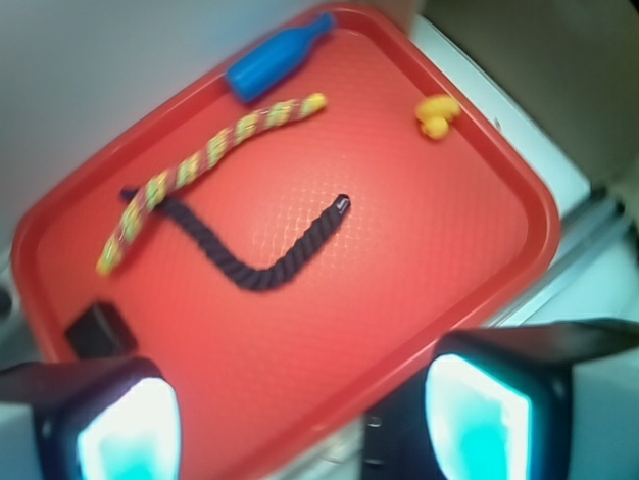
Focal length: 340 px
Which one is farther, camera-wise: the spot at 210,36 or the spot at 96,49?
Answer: the spot at 210,36
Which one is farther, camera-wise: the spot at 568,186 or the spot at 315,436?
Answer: the spot at 568,186
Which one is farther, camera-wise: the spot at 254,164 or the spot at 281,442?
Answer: the spot at 254,164
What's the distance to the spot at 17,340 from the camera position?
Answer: 273 mm
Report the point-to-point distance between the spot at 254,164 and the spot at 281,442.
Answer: 221 mm
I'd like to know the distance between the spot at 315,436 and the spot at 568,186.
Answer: 284 mm
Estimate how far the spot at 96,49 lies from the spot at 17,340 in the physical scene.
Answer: 261 mm
